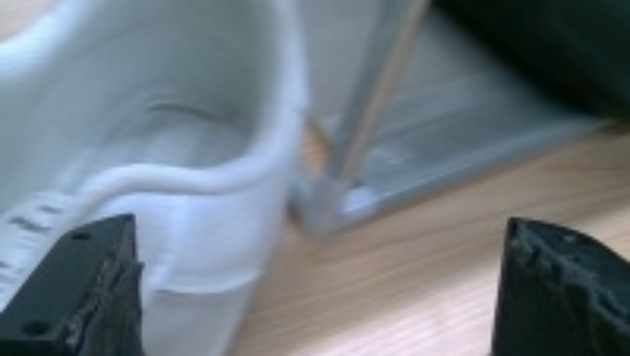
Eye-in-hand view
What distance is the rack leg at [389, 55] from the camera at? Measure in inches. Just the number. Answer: 7
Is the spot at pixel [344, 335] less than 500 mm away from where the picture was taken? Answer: yep
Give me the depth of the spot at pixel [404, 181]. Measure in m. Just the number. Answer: 0.27
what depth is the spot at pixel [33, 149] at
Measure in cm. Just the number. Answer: 20
